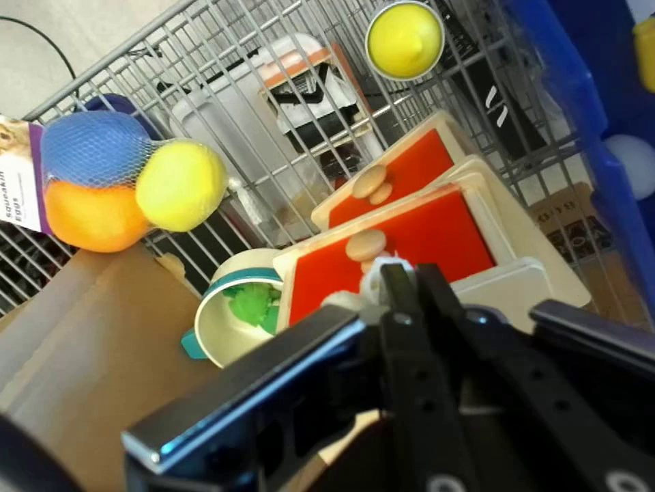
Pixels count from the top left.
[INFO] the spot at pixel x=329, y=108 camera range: 0.751 meters
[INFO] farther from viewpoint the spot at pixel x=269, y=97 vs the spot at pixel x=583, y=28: the spot at pixel x=269, y=97
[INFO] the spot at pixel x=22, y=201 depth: 0.440 meters
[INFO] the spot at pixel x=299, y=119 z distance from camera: 0.772 meters
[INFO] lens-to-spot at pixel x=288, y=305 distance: 0.300 meters
